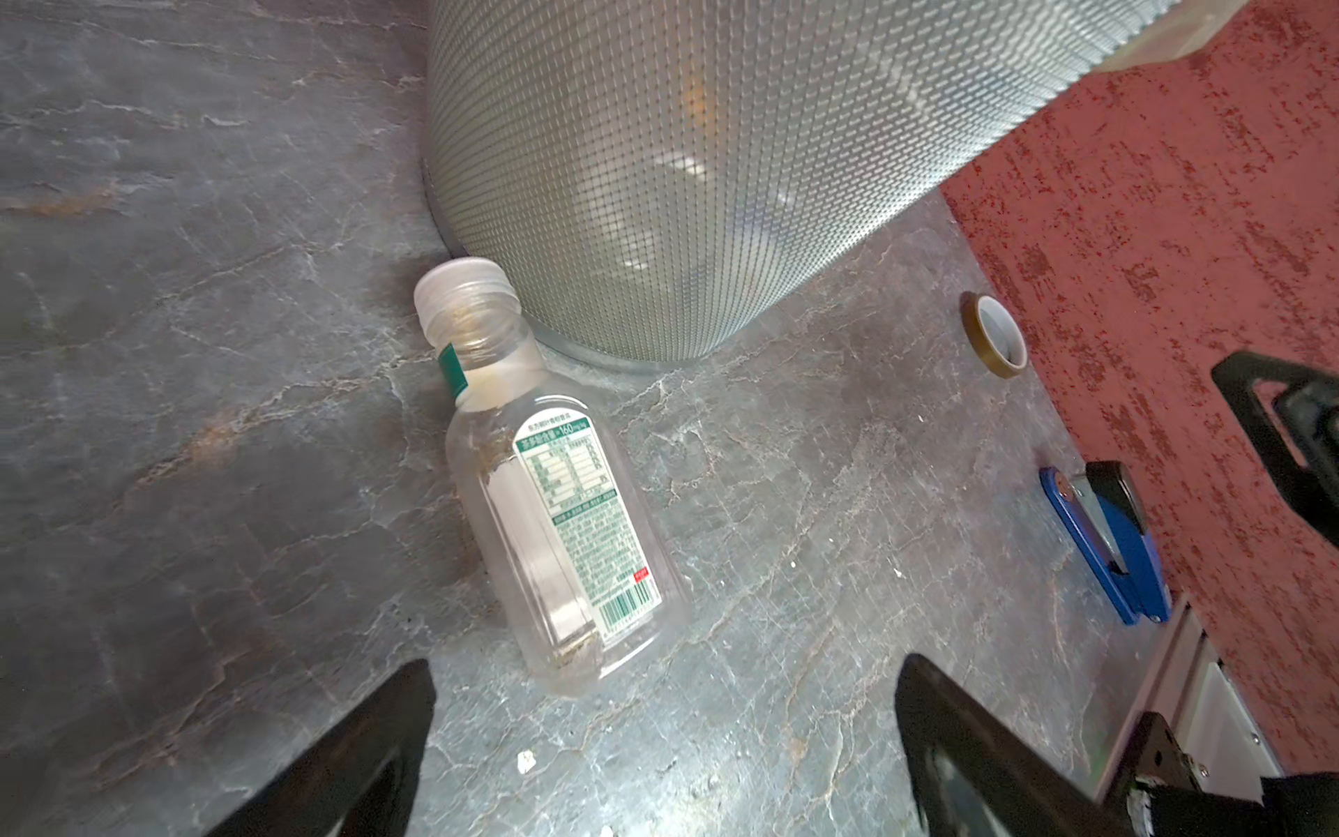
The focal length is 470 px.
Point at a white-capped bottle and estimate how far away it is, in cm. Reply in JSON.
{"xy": [588, 582], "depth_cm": 16.0}
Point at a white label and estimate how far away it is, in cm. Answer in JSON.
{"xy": [560, 451], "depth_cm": 17.1}
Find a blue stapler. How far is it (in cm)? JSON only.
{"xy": [1137, 588], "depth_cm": 44.1}
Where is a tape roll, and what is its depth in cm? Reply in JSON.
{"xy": [987, 321], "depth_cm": 52.4}
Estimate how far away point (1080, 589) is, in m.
0.434
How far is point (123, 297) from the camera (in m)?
0.174
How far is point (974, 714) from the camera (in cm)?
7.6
